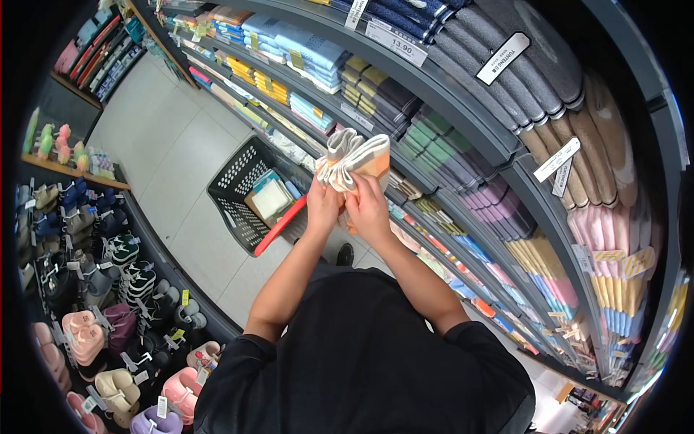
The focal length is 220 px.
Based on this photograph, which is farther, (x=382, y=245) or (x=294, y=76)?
(x=294, y=76)

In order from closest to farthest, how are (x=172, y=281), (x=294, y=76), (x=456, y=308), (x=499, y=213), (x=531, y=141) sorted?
(x=531, y=141), (x=456, y=308), (x=499, y=213), (x=294, y=76), (x=172, y=281)

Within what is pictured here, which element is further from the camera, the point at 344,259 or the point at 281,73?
the point at 344,259

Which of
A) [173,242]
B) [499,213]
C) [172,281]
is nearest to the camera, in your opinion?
[499,213]

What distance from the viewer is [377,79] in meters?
0.383

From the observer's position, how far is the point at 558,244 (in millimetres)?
284

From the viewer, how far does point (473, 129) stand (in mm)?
265

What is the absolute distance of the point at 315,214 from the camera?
0.410 metres

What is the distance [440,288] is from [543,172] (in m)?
0.283

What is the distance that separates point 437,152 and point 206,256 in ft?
5.842

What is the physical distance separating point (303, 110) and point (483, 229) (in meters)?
0.708

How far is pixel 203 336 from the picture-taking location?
3.994 feet

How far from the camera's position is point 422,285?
15.67 inches

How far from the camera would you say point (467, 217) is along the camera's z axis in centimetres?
57.1

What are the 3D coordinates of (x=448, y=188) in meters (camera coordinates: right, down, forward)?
(0.228, -0.083, 0.509)

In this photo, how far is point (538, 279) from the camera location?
534 millimetres

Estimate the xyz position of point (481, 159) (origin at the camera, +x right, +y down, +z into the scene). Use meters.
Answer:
(0.226, -0.113, 0.343)

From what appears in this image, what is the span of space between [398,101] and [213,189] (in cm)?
100.5

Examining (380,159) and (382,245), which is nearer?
(382,245)

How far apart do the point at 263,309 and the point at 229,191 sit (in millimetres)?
1010

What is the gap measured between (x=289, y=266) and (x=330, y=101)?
418mm

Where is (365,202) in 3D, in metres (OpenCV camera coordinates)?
(0.017, -0.035, 0.399)

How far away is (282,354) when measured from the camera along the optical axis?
0.239m
